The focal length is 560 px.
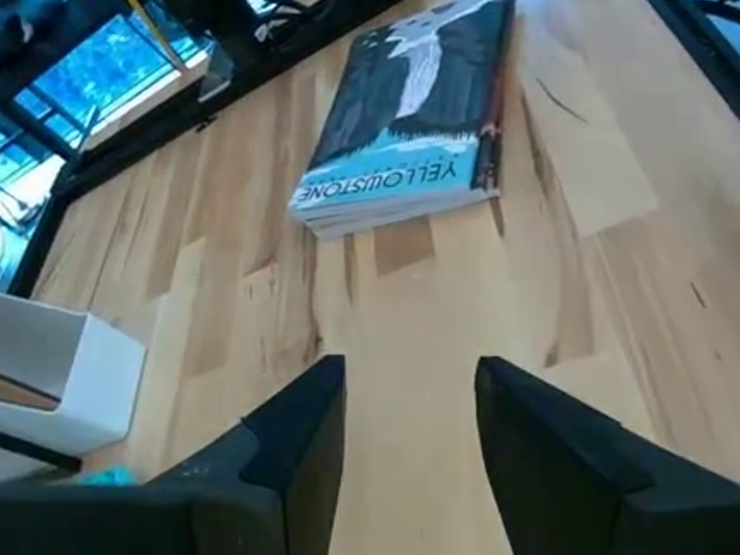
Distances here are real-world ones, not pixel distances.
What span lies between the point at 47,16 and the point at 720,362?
296.6 centimetres

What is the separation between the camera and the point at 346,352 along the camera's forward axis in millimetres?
363

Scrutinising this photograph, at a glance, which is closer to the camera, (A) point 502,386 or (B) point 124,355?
(A) point 502,386

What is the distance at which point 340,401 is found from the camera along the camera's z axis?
98 mm

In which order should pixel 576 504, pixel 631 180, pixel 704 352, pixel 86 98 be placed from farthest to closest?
1. pixel 86 98
2. pixel 631 180
3. pixel 704 352
4. pixel 576 504

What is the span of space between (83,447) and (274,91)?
42.4 centimetres

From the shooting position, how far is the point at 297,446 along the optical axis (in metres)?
0.073

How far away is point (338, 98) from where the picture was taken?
1.651 ft

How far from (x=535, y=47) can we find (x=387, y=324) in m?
0.253

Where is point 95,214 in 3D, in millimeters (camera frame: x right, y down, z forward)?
(-362, -82, 717)

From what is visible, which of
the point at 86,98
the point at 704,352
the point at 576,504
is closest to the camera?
the point at 576,504

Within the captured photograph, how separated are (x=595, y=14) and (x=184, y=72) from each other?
0.554m

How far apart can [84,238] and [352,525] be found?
0.563 metres

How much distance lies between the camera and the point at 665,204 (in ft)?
0.999

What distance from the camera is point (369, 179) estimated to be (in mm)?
413

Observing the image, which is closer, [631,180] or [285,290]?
[631,180]

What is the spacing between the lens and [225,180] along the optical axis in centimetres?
58.0

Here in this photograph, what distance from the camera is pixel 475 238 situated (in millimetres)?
360

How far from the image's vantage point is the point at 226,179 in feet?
1.902

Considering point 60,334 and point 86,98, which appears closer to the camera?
point 60,334

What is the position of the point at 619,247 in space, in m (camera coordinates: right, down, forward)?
(0.135, -0.016, 0.304)

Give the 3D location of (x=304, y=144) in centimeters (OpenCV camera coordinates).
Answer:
(-6.4, -12.8, 53.8)

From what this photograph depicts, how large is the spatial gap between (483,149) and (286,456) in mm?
339
